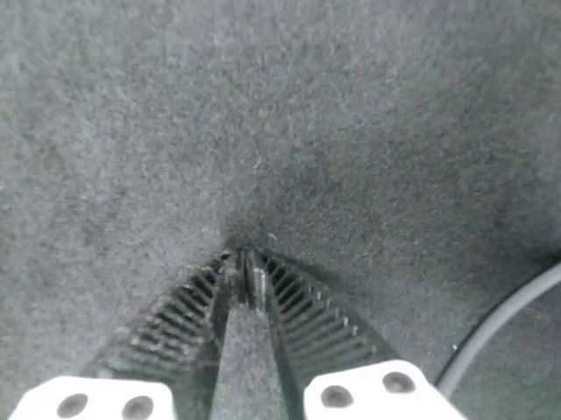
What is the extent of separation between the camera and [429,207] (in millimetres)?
131

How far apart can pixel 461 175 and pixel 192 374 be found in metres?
0.101

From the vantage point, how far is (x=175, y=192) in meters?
0.128

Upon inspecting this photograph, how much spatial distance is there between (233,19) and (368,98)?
4.6 centimetres

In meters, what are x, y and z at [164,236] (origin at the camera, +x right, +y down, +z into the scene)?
(-0.037, 0.011, 0.132)

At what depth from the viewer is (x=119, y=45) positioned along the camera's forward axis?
4.51 inches

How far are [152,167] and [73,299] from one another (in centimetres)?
5.6

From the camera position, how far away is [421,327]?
0.139 meters

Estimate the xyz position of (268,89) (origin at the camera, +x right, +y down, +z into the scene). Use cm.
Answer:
(-0.2, -3.5, 12.3)

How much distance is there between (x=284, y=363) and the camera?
0.290 ft

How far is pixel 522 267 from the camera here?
13.6 centimetres

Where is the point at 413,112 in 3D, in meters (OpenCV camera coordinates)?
(0.043, -0.029, 0.125)

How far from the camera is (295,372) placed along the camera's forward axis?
80 mm

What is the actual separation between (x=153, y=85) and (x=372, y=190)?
0.247ft

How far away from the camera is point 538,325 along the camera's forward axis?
0.139 metres

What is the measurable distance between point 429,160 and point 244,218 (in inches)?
2.46

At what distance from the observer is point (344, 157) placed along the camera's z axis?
128 millimetres

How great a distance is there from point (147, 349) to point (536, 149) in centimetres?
12.7
